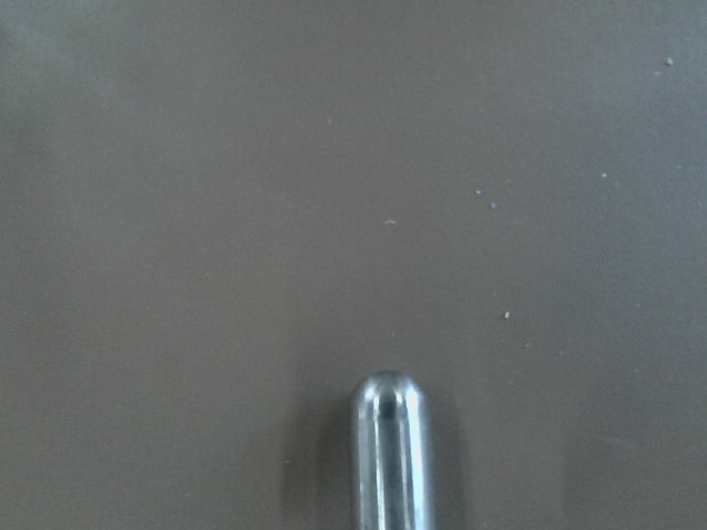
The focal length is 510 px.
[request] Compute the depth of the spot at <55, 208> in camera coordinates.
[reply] about 18.0 cm
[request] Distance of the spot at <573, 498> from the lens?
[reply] about 16.1 cm
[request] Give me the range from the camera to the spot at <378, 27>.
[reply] about 18.6 cm
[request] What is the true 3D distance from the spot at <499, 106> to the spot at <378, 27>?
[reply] about 5.3 cm
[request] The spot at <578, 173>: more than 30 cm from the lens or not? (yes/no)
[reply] no
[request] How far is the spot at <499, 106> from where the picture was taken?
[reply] about 18.0 cm
